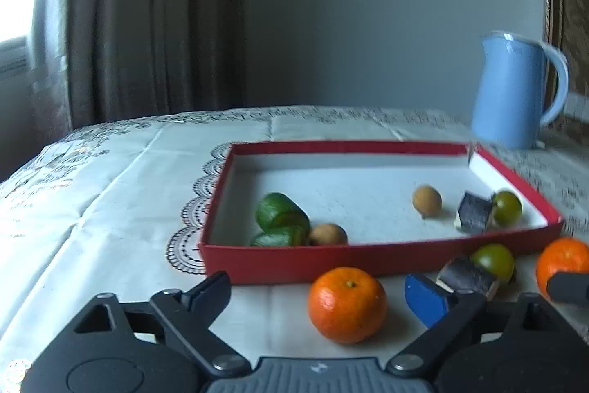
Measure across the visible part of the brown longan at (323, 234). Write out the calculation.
True size ≈ 2.6 cm
Edge pixels: (309, 234), (346, 234)
Size in pixels = 346 - 309 = 37 px
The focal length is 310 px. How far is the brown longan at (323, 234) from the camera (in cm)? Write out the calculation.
Distance = focal length · true size / size in pixels = 310 · 2.6 / 37 = 21.8 cm
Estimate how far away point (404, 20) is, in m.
1.035
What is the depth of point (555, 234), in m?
0.224
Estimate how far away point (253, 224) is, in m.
0.258
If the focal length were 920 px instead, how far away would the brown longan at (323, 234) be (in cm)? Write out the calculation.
Distance = focal length · true size / size in pixels = 920 · 2.6 / 37 = 64.6 cm
